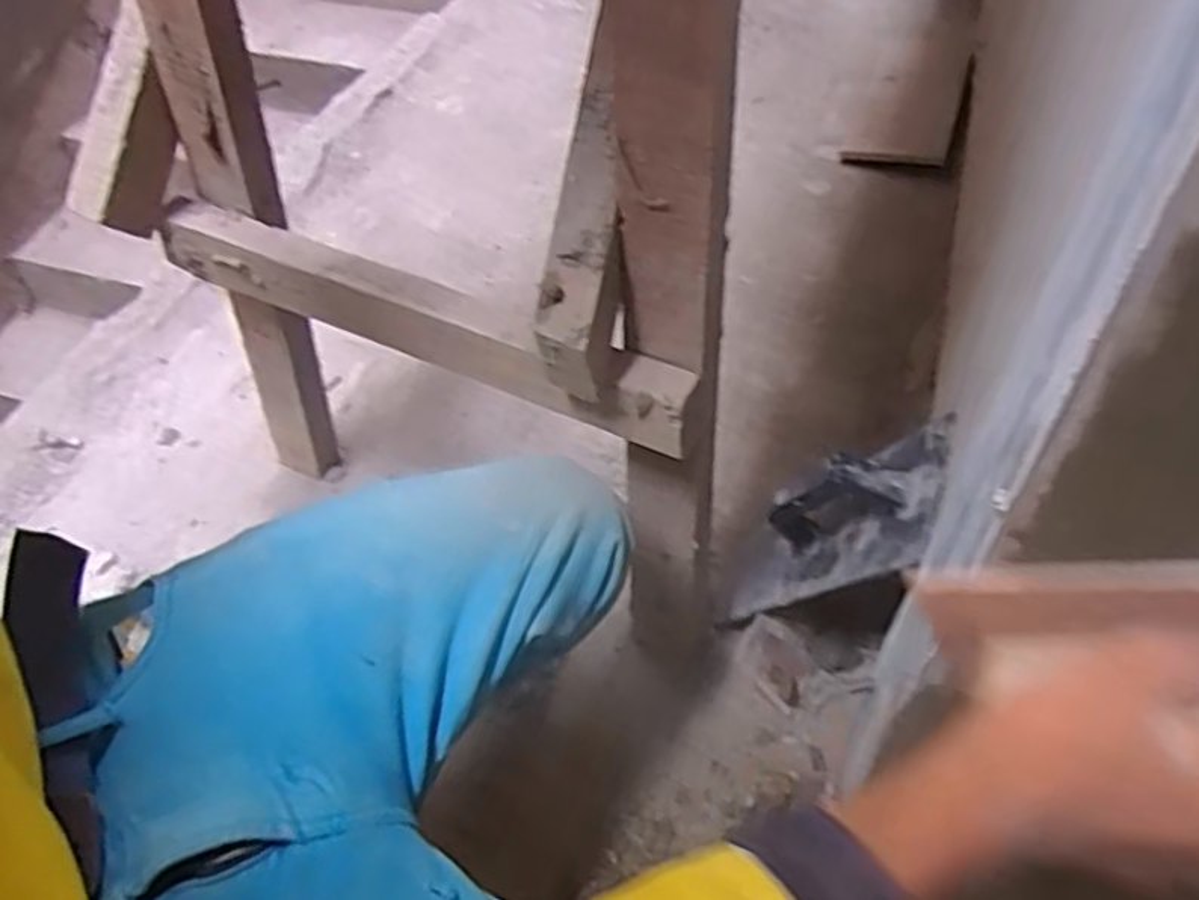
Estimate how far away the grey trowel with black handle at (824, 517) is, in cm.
72.7
